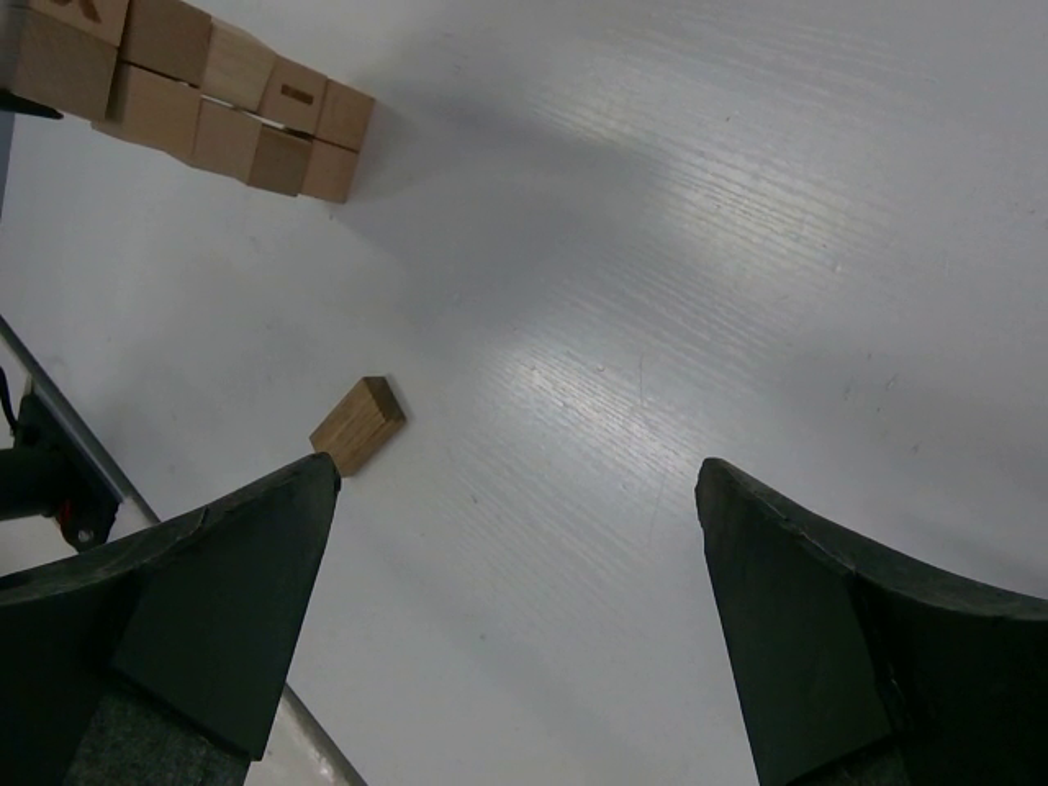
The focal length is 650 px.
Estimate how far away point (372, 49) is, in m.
0.346
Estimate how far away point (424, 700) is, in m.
0.340
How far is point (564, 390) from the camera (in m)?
0.285
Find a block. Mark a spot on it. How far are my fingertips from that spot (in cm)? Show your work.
Where the fingertips would meet: pixel (514, 469), depth ≈ 14.9 cm
Block: pixel (365, 418), depth ≈ 33.8 cm
Forward = object depth - fingertip depth = 33.8 - 14.9 = 18.9 cm
Right of the fingertips ≈ -8.5 cm
Down from the fingertips ≈ -0.3 cm
Straight-line distance = sqrt(forward^2 + right^2 + down^2) = sqrt(18.9^2 + (-8.5)^2 + (-0.3)^2) = 20.7 cm
